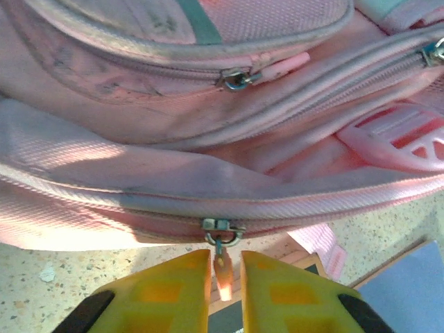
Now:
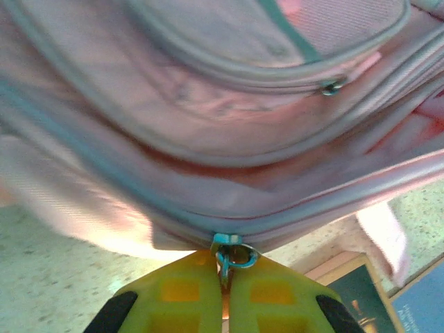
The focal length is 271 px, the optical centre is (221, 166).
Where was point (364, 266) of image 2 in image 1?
[314, 265]
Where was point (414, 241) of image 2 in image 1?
[366, 244]
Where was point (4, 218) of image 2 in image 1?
out of view
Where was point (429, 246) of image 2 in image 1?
[379, 250]
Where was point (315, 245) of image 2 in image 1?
[268, 242]
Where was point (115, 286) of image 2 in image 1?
[49, 272]
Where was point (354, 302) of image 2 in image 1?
hidden
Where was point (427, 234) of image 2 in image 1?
[379, 238]
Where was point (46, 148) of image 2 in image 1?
out of view
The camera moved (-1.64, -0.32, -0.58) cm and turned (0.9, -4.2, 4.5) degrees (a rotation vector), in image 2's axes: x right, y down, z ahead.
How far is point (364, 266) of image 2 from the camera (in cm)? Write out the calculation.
Same point in image 1: (314, 265)
Lens distortion: small
Without the rotation = (314, 265) rotated by (-0.9, 4.2, -4.5) degrees = (345, 264)
Disparity in x = 345 - 364 = -19 px
Pixels from centre = 345 - 221 = 124 px
Depth = (focal length · move right - pixels from centre · move ahead) / disparity = (271 · (-1.64) - 124 · (-0.58)) / (-19) = (-444.44 - (-71.92)) / (-19) = -372.52 / (-19) = 19.6 cm
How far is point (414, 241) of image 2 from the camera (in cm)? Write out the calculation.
Same point in image 1: (366, 244)
Lens distortion: small
Without the rotation = (366, 244) rotated by (-0.9, 4.2, -4.5) degrees = (400, 239)
Disparity in x = 400 - 414 = -14 px
Pixels from centre = 400 - 221 = 179 px
Depth = (focal length · move right - pixels from centre · move ahead) / disparity = (271 · (-1.64) - 179 · (-0.58)) / (-14) = (-444.44 - (-103.82)) / (-14) = -340.62 / (-14) = 24.3 cm
